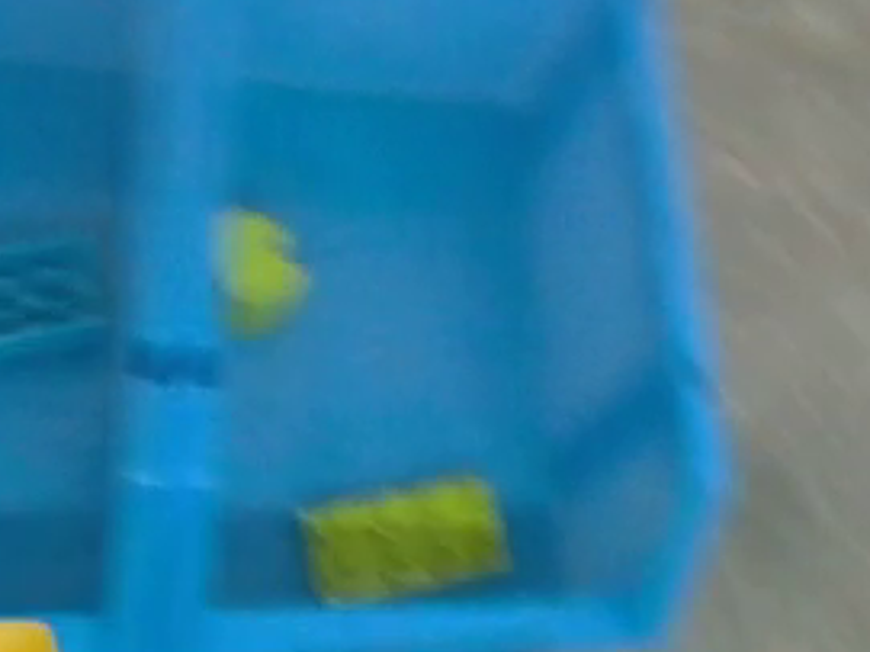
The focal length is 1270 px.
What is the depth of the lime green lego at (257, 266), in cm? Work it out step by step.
Physical size ~ 4.3 cm
Opposite edges: (240, 210), (276, 326)
Size in the image = sqrt((276 - 240)**2 + (326 - 210)**2) = 121 px
Depth = focal length * physical size / size in the image = 1270 * 4.3 / 121 = 45.1 cm
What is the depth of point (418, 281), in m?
0.476
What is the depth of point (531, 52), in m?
0.490
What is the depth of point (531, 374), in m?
0.473
